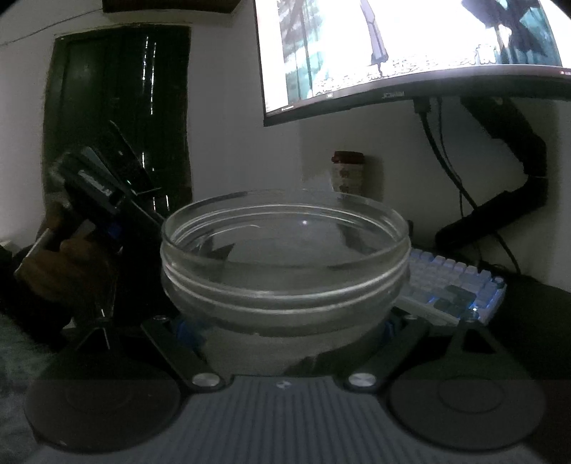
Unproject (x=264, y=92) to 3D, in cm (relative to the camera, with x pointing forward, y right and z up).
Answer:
(48.9, -4.3, 29.6)

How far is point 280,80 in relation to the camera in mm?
440

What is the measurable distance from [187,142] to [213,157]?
0.554 feet

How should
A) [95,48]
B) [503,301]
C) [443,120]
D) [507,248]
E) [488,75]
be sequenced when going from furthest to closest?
[95,48], [443,120], [507,248], [503,301], [488,75]

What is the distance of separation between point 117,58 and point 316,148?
121.4 centimetres

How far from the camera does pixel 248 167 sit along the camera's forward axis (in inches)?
48.54

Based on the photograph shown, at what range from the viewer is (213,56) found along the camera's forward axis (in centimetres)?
120.5

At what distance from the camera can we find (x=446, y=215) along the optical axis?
489mm

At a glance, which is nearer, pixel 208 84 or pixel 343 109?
pixel 343 109

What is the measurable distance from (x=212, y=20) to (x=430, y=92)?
152.1 centimetres

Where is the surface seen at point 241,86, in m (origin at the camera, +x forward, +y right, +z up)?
(1.149, -0.216, 0.736)

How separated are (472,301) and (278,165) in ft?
2.929

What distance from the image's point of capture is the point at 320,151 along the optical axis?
0.810m

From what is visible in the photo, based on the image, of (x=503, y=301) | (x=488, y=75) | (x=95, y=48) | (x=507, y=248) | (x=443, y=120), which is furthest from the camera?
(x=95, y=48)

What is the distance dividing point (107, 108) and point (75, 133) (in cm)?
21.4

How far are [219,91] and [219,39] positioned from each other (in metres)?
0.340

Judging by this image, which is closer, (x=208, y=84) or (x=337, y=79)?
(x=337, y=79)

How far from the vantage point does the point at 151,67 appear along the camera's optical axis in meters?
1.088

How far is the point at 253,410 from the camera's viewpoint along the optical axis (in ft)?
0.152

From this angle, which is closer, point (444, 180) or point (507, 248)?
point (507, 248)

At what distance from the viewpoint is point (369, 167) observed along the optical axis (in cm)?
65.6

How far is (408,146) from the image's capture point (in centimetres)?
54.0

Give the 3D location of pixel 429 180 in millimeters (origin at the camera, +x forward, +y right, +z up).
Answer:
(513, 309, 123)
